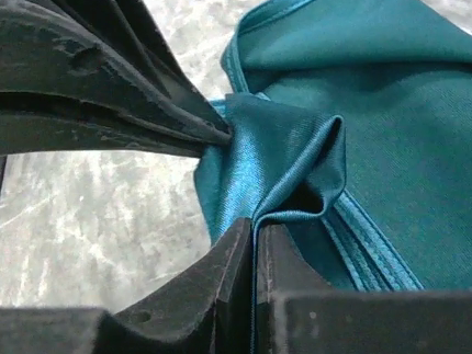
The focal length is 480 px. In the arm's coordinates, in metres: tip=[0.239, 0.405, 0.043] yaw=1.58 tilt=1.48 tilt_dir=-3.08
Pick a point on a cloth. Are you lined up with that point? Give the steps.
Cloth: pixel (470, 202)
Where the gripper would land, going straight down: (258, 229)
Gap right in the image: about 0.059 m
Gap up in the image: about 0.006 m
Image right, in the arm's axes = (cos(yaw), sin(yaw)) = (cos(1.58), sin(1.58)) = (-0.009, 1.000)
Image up, in the arm's axes = (-sin(yaw), cos(yaw)) = (-1.000, -0.009)
Move = gap right * image right + gap up * image up = 0.059 * (-0.009, 1.000) + 0.006 * (-1.000, -0.009) = (-0.007, 0.059) m
New position = tip + move = (0.239, 0.405) + (-0.007, 0.059) = (0.232, 0.464) m
Length of the move = sqrt((-0.007)^2 + 0.059^2) = 0.059 m
Lined up (within 0.02 m)? 0.059 >= 0.02, so no
